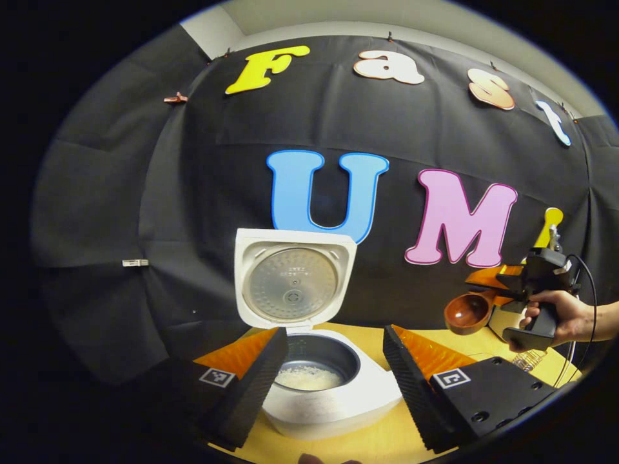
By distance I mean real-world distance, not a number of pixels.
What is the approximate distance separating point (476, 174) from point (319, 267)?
1.770 ft

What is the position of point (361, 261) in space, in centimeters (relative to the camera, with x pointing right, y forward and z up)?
(15.1, 58.5, -10.0)

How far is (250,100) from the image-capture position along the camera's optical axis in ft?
1.799

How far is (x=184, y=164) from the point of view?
61.4 centimetres

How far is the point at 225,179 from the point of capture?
1.973 ft

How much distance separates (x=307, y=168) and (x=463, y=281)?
2.108ft

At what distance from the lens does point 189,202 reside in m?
0.636

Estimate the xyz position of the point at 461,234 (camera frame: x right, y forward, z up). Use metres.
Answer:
(0.440, 0.481, -0.005)

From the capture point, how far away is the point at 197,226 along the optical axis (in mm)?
650

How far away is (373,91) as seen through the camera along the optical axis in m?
0.472

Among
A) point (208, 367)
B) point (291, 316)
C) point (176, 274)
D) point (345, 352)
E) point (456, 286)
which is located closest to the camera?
point (208, 367)

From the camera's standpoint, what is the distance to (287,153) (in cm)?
54.7

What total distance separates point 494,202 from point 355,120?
0.503 meters

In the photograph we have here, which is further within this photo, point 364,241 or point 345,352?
point 364,241

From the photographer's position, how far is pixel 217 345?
0.677 m

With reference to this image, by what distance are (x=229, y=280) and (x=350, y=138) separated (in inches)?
25.68

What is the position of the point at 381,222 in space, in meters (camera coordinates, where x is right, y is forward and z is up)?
(0.196, 0.541, 0.032)

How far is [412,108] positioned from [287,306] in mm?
696

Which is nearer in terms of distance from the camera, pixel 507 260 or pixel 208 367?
pixel 208 367

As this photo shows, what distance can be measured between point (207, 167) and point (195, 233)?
0.848 ft

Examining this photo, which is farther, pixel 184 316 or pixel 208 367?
pixel 184 316

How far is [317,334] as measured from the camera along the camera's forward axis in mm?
412

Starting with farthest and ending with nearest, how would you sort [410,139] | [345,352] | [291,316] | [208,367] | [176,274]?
[176,274], [410,139], [291,316], [345,352], [208,367]
